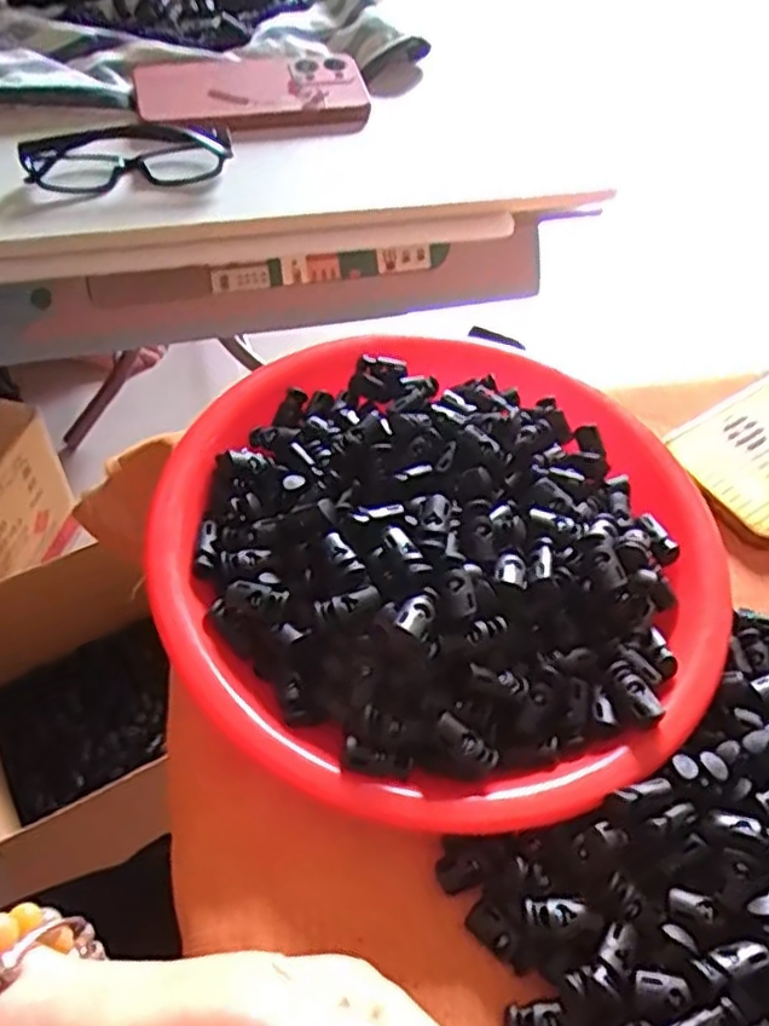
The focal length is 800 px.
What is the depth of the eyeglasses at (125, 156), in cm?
53.7
